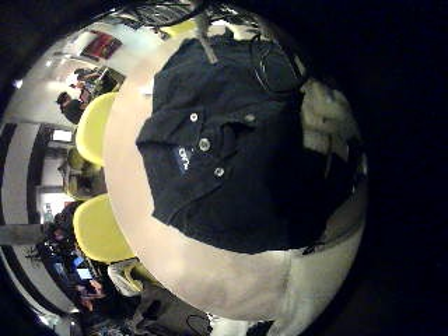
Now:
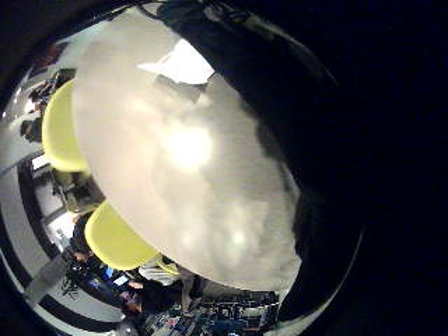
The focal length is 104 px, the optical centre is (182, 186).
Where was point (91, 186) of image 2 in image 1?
[96, 182]
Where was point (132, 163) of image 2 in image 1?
[124, 171]
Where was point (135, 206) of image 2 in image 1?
[118, 192]
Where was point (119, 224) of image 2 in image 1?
[105, 219]
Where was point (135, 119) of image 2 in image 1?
[130, 155]
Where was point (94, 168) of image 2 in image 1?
[107, 167]
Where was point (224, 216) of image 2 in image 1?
[145, 202]
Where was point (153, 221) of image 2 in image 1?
[122, 202]
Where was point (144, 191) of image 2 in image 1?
[124, 185]
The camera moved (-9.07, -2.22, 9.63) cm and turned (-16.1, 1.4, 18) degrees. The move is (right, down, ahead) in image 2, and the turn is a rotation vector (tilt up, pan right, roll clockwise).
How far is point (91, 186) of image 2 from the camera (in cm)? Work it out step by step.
In image 1: (96, 182)
Lens distortion: too large to triangulate
Estimated depth ~ 191.7 cm
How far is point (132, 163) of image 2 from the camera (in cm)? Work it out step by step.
In image 1: (124, 171)
Lens distortion: too large to triangulate
Estimated depth ~ 8.6 cm
